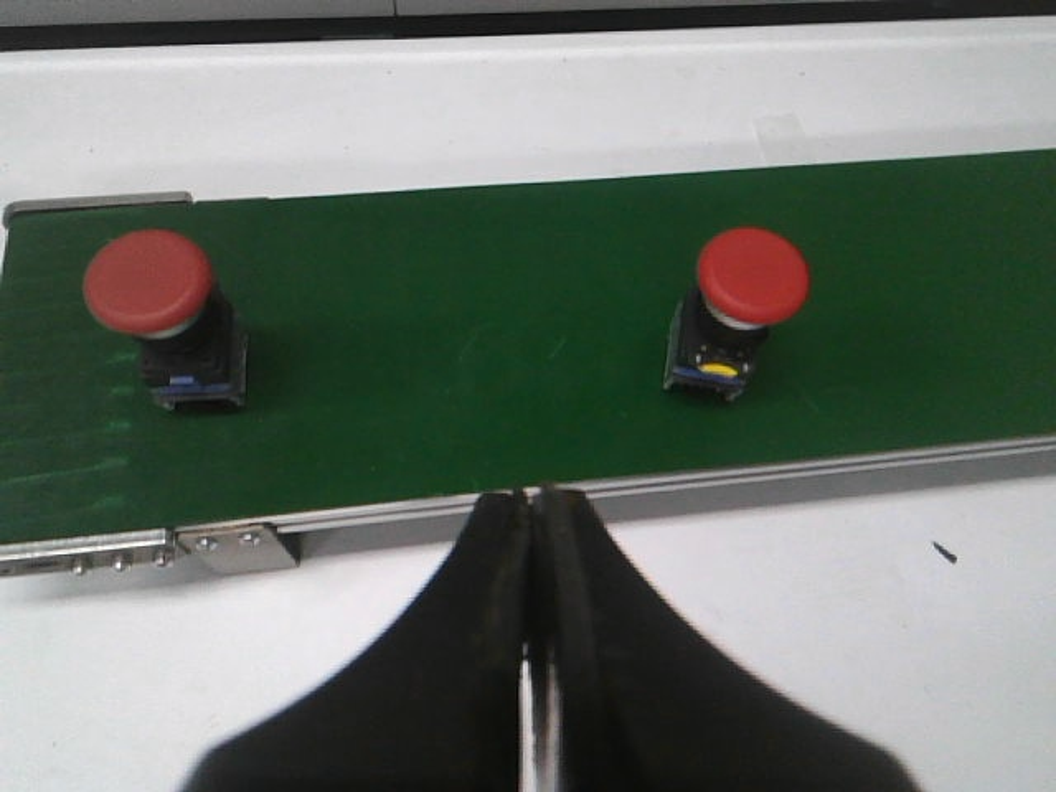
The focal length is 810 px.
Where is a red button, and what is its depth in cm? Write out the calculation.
Pixel: (753, 273)
Endpoints: (698, 276), (809, 276)
Apparent size = 809 - 698 = 111 px
Physical size: about 3.5 cm
Depth = focal length * physical size / apparent size = 810 * 3.5 / 111 = 25.5 cm
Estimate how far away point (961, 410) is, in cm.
33.8
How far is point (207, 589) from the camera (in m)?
0.354
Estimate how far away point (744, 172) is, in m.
0.385
